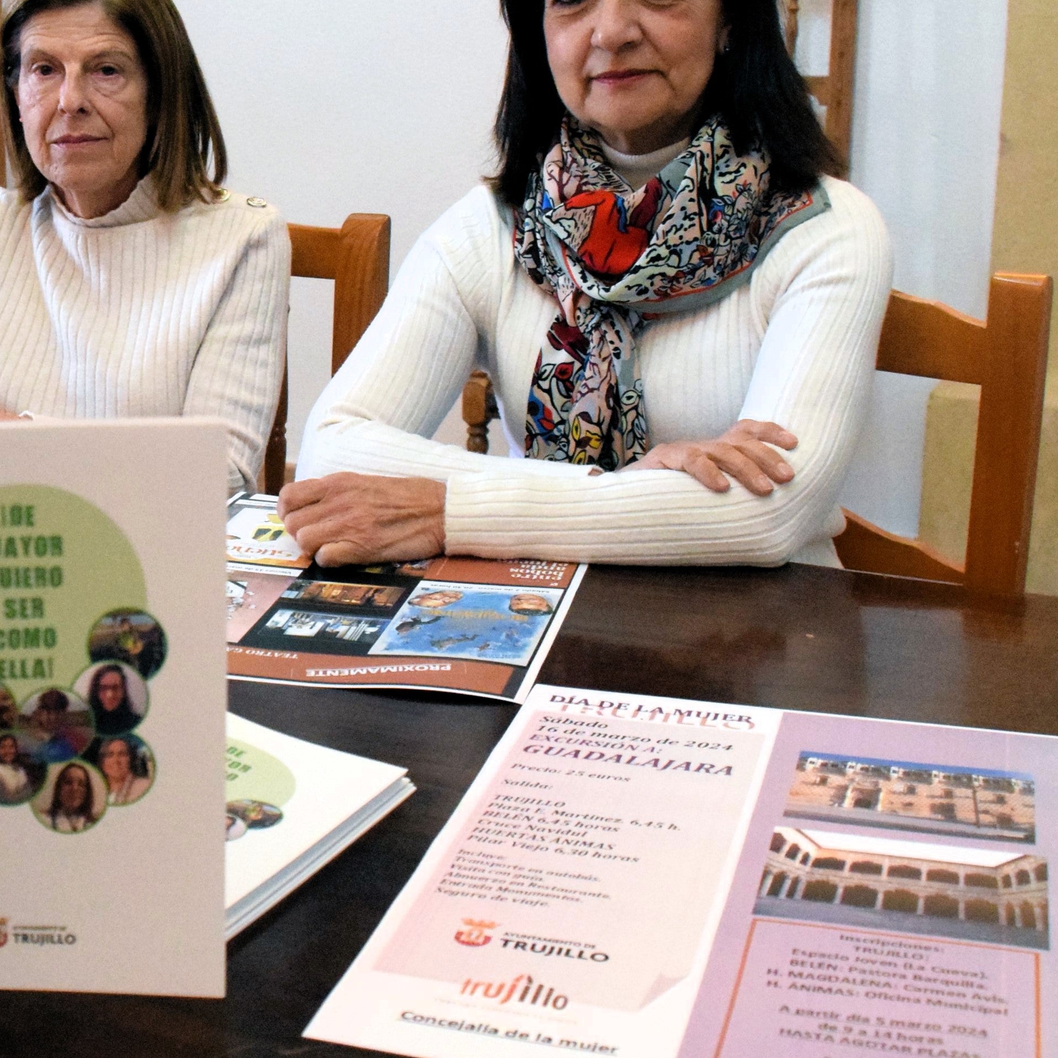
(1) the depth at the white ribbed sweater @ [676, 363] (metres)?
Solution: Approximately 2.24 m
